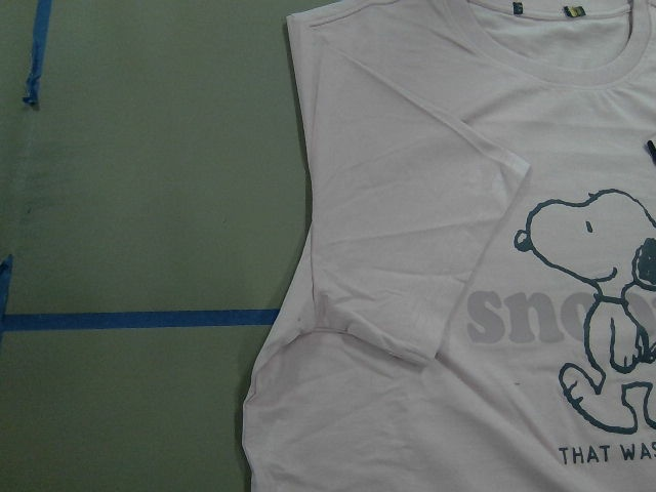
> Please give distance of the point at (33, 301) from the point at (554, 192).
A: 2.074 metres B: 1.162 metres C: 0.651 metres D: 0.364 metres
D
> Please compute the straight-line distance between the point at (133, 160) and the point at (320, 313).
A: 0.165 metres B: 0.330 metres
A
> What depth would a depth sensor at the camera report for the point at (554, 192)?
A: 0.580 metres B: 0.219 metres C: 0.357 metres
C
